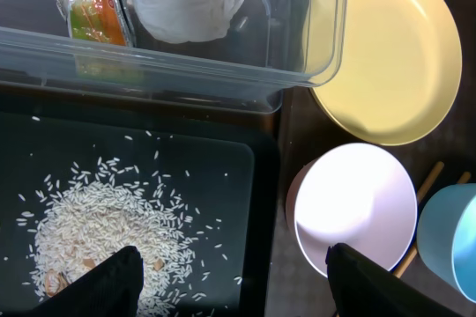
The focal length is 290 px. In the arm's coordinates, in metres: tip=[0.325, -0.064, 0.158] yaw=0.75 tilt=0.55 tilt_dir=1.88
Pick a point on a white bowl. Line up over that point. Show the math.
White bowl: at (350, 206)
Where the gripper would land: (184, 203)
Offset right in the picture ≈ 0.164 m
Offset up in the picture ≈ -0.006 m
Picture right, in the arm's axes = (cos(yaw), sin(yaw)) = (cos(0.75), sin(0.75)) = (0.732, 0.682)
Picture up, in the arm's axes = (-sin(yaw), cos(yaw)) = (-0.682, 0.732)
Move = offset right * picture right + offset up * picture up = 0.164 * (0.732, 0.682) + (-0.006) * (-0.682, 0.732) = (0.124, 0.107) m
Goal = tip + move = (0.325, -0.064) + (0.124, 0.107) = (0.449, 0.043) m
Length of the move = sqrt(0.124^2 + 0.107^2) = 0.164 m
Lined up before the move (within 0.02 m)? 0.164 >= 0.02, so no
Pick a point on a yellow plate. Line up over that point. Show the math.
Yellow plate: at (387, 97)
Where the gripper would land: (184, 203)
Offset right in the picture ≈ 0.211 m
Offset up in the picture ≈ 0.108 m
Picture right, in the arm's axes = (cos(yaw), sin(yaw)) = (cos(0.75), sin(0.75)) = (0.732, 0.682)
Picture up, in the arm's axes = (-sin(yaw), cos(yaw)) = (-0.682, 0.732)
Move = offset right * picture right + offset up * picture up = 0.211 * (0.732, 0.682) + 0.108 * (-0.682, 0.732) = (0.081, 0.223) m
Goal = tip + move = (0.325, -0.064) + (0.081, 0.223) = (0.406, 0.159) m
Length of the move = sqrt(0.081^2 + 0.223^2) = 0.237 m
Lined up before the move (within 0.02 m)? 0.237 >= 0.02, so no
